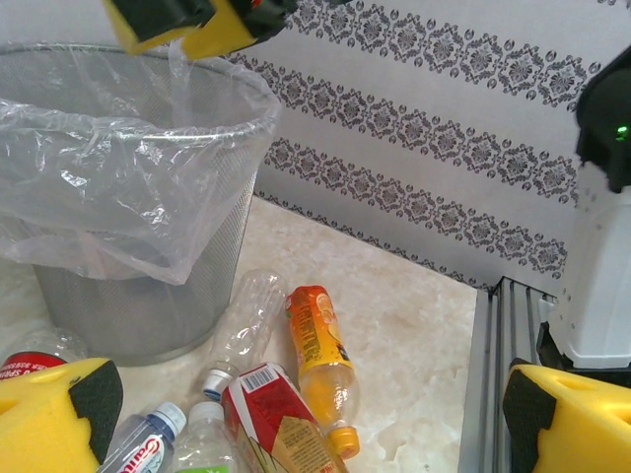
With respect to the fingers, the red label @ (27,362) is located on the left.
The orange bottle @ (329,388) lies roughly 327 mm from the fingertips.
Ignoring sideways offset, the red label @ (27,362) is ahead of the fingertips along the gripper's axis by 185 mm.
